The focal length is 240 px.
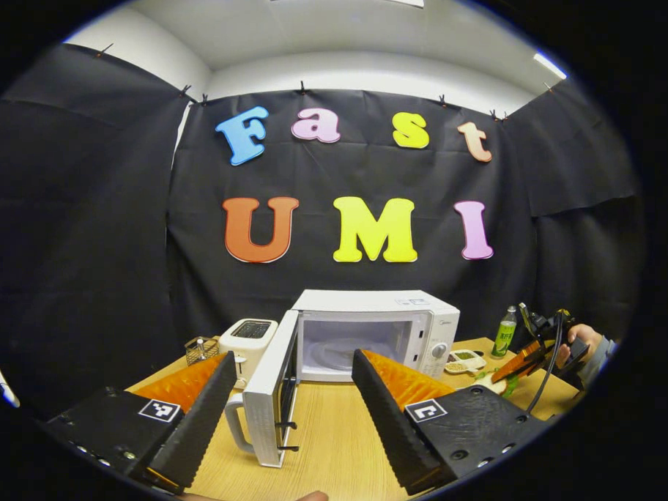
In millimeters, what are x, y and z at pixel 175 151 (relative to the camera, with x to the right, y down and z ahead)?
(-787, -590, 898)

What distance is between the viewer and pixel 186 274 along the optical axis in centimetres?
90.2

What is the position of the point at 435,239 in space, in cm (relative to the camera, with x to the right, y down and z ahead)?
(45.1, -5.4, 96.9)

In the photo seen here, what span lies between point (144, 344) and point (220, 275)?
517 millimetres

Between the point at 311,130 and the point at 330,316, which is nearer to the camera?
the point at 330,316

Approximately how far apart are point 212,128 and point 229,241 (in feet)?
2.339

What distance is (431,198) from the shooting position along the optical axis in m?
0.985

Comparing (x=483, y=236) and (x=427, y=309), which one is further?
(x=483, y=236)

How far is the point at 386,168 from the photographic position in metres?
0.988

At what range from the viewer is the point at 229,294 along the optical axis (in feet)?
2.959

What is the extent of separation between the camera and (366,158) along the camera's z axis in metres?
1.000

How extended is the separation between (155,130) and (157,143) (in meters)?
0.083

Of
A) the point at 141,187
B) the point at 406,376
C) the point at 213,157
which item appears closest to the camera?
the point at 406,376

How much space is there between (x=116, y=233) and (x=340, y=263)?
930 mm

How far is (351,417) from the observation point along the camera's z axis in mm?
391

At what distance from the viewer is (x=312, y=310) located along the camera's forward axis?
515 millimetres

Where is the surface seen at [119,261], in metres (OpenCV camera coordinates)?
(-0.815, 0.042, 0.616)

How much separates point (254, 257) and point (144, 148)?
0.778 meters

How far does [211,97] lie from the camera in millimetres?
998

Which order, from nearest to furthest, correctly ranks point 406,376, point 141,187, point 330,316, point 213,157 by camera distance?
point 406,376 < point 330,316 < point 141,187 < point 213,157

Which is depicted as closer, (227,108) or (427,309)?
(427,309)

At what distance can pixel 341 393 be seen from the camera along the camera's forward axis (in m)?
0.496

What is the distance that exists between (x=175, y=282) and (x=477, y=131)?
6.042 ft
